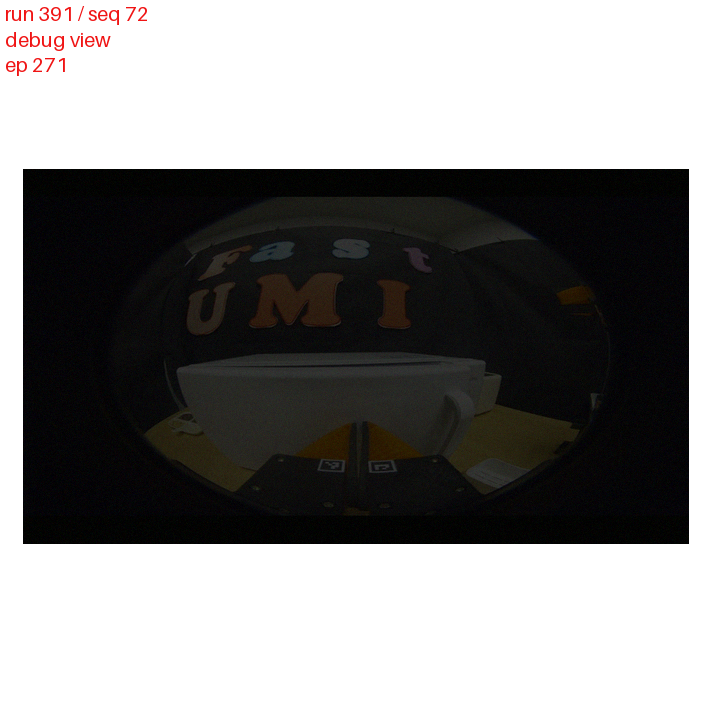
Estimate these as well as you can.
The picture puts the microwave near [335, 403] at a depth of 14.0 centimeters.
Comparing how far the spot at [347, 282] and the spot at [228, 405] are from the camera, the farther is the spot at [347, 282].
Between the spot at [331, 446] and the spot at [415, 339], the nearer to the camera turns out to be the spot at [331, 446].
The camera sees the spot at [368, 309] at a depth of 58.0 centimeters.
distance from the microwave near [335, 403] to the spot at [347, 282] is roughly 57.7 centimeters
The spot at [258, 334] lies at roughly 55.2 centimeters from the camera.
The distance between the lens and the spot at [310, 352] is 56.7 centimeters.
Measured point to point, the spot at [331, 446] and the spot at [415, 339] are 56.7 centimeters apart.
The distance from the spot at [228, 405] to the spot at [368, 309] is 55.2 centimeters.
